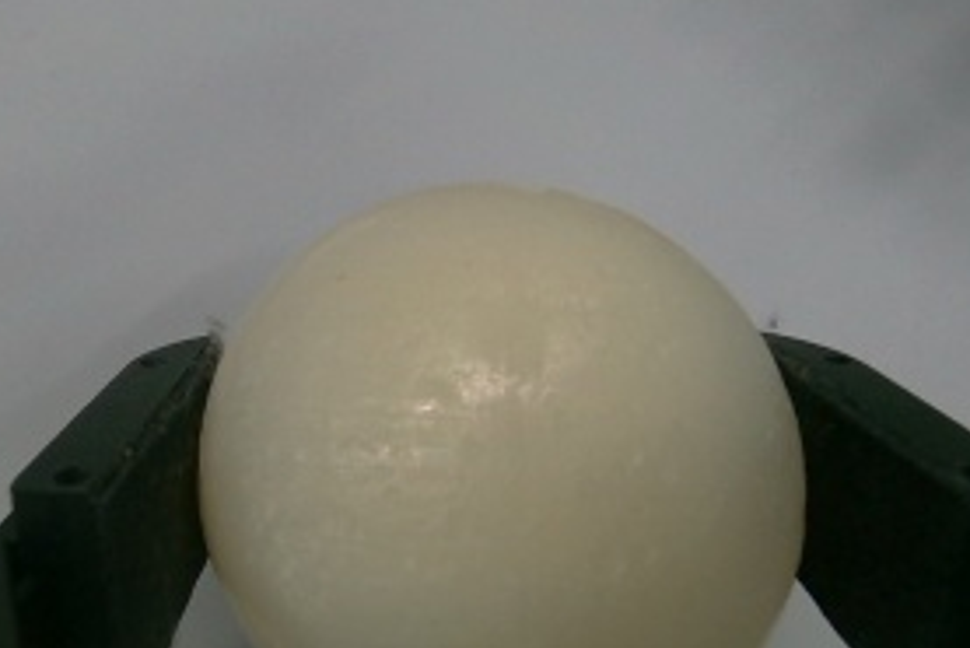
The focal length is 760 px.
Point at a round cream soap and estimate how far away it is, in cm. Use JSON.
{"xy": [502, 457], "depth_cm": 6.8}
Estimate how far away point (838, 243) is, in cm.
15.1
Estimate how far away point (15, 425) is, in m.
0.12
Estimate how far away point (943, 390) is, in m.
0.14
